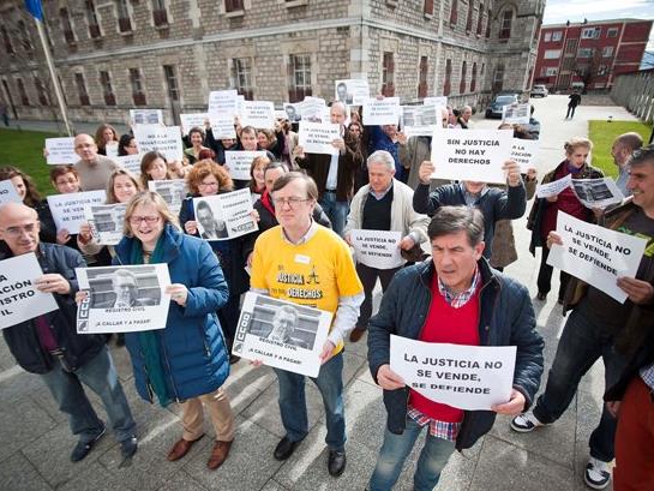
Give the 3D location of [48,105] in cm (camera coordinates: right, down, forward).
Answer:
(-2342, -1180, 2910)

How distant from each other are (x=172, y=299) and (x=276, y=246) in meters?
0.76

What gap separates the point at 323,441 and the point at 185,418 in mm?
1130

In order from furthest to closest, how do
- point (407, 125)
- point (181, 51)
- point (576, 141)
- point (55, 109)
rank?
1. point (55, 109)
2. point (181, 51)
3. point (407, 125)
4. point (576, 141)

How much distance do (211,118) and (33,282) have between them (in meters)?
4.83

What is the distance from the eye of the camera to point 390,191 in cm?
347

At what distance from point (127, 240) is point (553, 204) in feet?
14.3

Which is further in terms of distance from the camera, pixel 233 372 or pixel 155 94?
pixel 155 94

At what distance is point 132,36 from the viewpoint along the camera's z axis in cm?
2082

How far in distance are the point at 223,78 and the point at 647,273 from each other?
1970 centimetres

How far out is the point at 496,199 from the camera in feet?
10.4

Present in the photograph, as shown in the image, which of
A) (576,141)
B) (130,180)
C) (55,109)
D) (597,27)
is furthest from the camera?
(597,27)

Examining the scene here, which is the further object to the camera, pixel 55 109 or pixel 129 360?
pixel 55 109

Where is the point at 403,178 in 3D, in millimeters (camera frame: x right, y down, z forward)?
(1319, -1157, 6051)

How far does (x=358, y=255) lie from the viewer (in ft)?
11.7

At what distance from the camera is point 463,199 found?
10.8 ft

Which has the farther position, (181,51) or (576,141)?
(181,51)

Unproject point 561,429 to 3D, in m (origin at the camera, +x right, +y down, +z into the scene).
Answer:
(1.91, 1.50, 2.88)

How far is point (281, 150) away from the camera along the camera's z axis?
6.86 meters

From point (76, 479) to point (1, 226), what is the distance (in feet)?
6.49

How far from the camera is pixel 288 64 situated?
15.8 m

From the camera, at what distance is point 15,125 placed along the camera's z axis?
91.8 ft

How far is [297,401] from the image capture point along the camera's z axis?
2636mm
